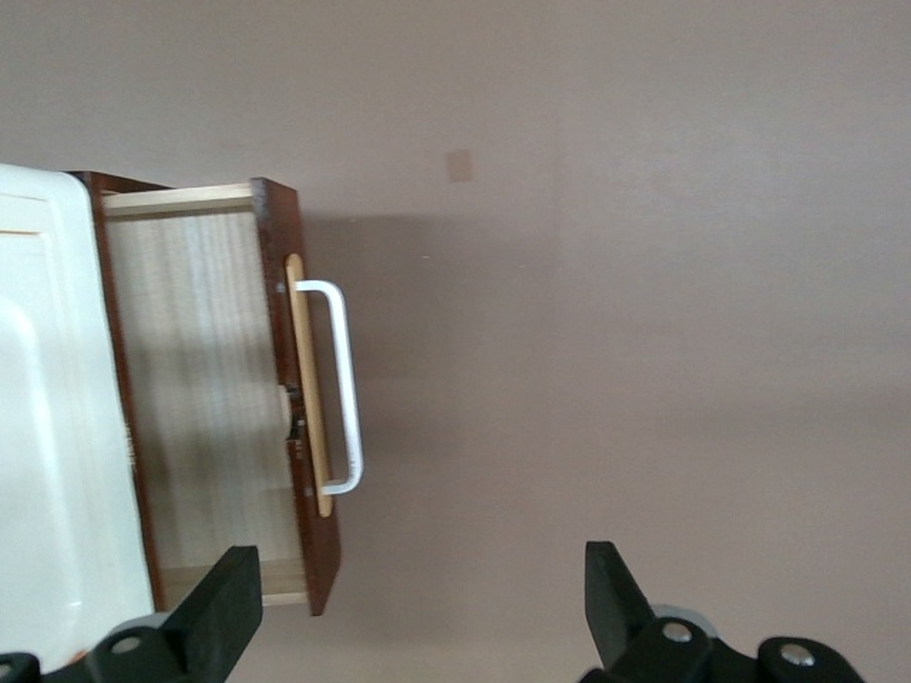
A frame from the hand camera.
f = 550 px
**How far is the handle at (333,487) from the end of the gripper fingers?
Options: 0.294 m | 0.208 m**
0.294 m

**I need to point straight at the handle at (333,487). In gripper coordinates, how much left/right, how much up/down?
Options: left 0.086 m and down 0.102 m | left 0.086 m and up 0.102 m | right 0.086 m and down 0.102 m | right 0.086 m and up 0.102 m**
left 0.086 m and down 0.102 m

